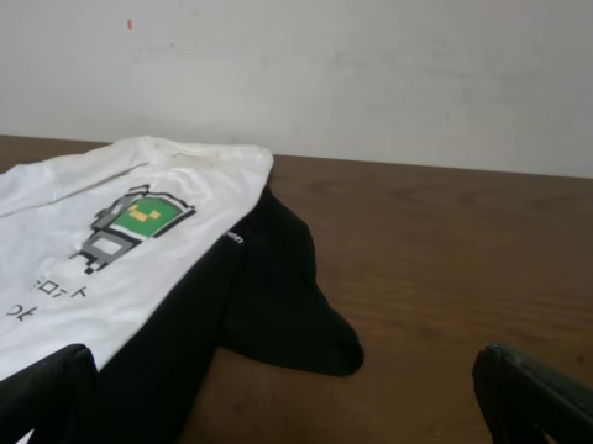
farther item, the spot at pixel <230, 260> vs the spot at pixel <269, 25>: spot at pixel <269, 25>
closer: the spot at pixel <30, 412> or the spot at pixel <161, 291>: spot at pixel <30, 412>
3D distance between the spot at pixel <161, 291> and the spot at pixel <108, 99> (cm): 37.1
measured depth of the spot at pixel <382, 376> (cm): 28.8
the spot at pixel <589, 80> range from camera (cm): 57.5
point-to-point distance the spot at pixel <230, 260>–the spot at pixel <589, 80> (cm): 57.5
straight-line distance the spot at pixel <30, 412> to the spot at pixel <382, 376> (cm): 25.5
